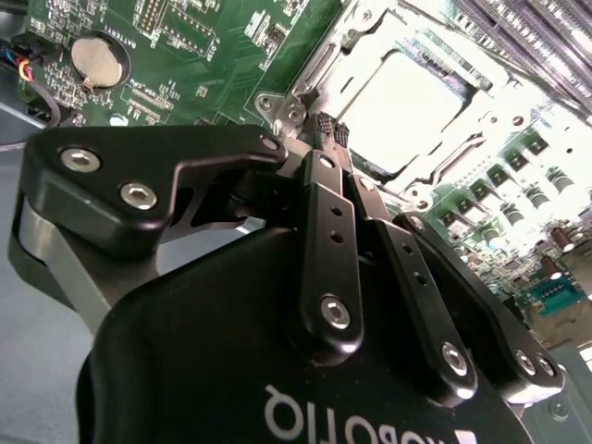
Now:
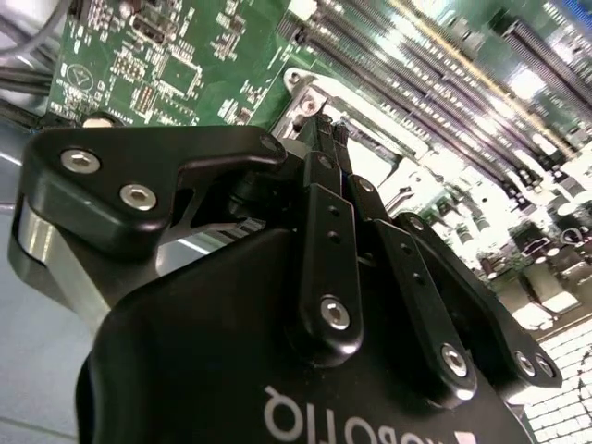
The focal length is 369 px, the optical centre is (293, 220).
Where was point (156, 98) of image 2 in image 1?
[166, 11]
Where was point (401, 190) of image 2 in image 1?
[469, 136]
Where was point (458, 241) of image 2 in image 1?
[529, 206]
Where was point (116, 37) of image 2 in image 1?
out of view
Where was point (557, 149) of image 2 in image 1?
out of view
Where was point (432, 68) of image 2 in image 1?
out of view
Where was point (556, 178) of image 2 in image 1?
out of view
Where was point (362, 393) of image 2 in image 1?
on the gripper
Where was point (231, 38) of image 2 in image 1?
out of view
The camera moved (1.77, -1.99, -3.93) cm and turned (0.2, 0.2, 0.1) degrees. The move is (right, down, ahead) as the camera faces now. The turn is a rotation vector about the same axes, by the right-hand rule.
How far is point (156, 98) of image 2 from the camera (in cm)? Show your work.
Match in image 1: (166, 11)
Lens distortion: small
With the camera's turn undone = (166, 11) rotated by (-0.2, -0.2, -0.1) degrees = (164, 13)
Shift in y = 13 - 98 = -85 px
Pixels from centre = 13 - 220 = -207 px
Depth = (focal length * move down - pixels from centre * move ahead) / shift = (369 * (-1.99) - (-207) * (-3.93)) / (-85) = (-734.31 - 813.51) / (-85) = -1547.82 / (-85) = 18.2 cm
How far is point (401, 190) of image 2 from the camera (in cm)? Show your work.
Match in image 1: (469, 136)
Lens distortion: small
With the camera's turn undone = (469, 136) rotated by (-0.2, -0.2, -0.1) degrees = (467, 137)
Shift in x = 467 - 401 = 66 px
Pixels from centre = 467 - 293 = 174 px
Depth = (focal length * move right - pixels from centre * move ahead) / shift = (369 * 1.77 - 174 * (-3.93)) / 66 = (653.13 - (-683.82)) / 66 = 1336.95 / 66 = 20.3 cm
